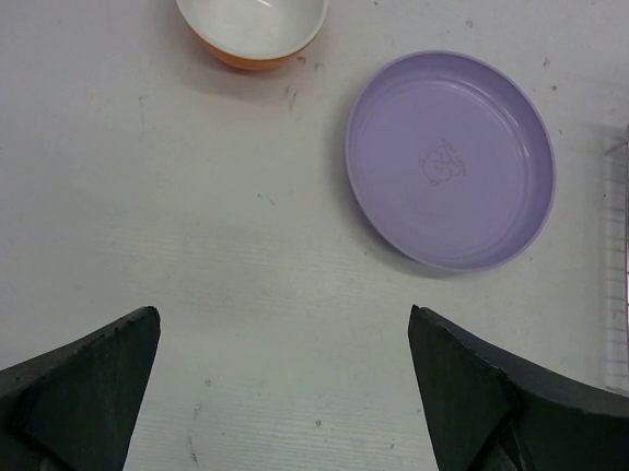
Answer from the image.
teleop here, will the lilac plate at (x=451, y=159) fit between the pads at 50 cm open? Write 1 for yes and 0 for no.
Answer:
1
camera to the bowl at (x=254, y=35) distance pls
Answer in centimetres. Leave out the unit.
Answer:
36.6
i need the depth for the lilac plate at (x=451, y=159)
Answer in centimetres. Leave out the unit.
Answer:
38.7
